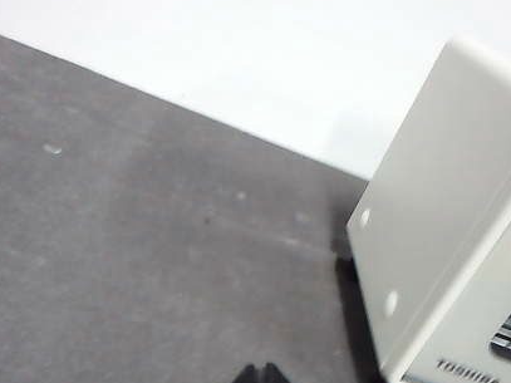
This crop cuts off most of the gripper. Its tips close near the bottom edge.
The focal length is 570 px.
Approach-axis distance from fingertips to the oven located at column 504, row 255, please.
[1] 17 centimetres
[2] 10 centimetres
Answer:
1
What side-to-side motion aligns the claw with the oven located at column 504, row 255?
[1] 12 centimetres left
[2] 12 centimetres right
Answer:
2
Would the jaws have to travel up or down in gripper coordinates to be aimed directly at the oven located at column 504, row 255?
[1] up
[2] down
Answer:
2
